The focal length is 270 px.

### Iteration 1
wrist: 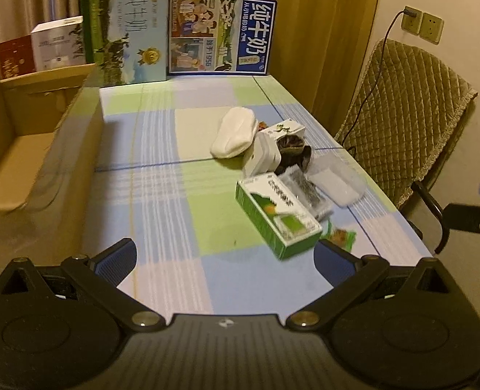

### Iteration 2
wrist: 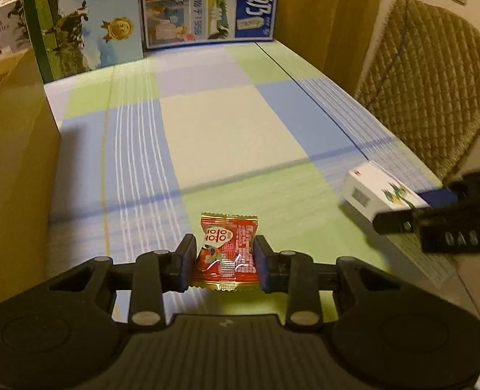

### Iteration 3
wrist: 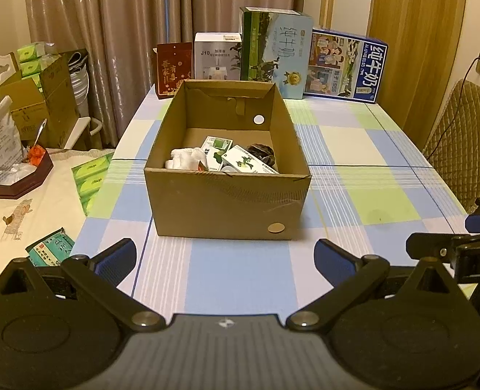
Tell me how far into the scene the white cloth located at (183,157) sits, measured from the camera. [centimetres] 43.1 cm
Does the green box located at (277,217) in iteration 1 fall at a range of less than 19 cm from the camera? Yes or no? No
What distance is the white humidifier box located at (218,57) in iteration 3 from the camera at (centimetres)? 69.7 cm
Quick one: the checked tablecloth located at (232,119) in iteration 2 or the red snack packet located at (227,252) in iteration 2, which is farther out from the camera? The checked tablecloth
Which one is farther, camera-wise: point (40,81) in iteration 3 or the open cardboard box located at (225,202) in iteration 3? Point (40,81) in iteration 3
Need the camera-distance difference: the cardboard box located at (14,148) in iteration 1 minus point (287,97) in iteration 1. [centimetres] -25.3 cm
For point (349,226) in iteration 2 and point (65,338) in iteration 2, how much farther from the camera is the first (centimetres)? 19.6 cm
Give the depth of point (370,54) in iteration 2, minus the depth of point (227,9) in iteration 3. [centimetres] -56.2 cm
